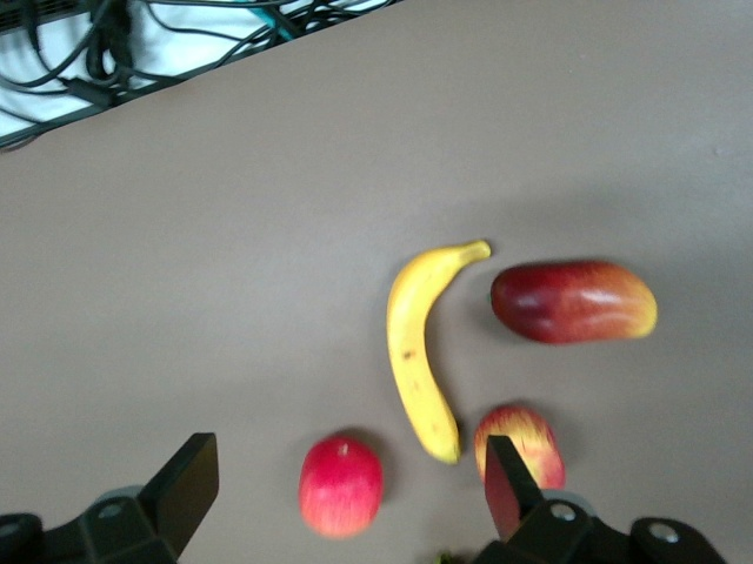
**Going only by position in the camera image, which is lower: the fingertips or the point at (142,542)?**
the point at (142,542)

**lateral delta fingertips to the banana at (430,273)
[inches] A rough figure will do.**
right by 2 in

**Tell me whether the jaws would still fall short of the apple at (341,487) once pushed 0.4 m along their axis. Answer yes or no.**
no

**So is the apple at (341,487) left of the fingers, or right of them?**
left

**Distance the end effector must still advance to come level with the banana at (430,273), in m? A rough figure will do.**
approximately 0.21 m

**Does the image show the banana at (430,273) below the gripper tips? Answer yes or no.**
no

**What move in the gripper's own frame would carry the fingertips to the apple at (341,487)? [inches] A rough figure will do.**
left by 1 in, down by 5 in, forward by 8 in

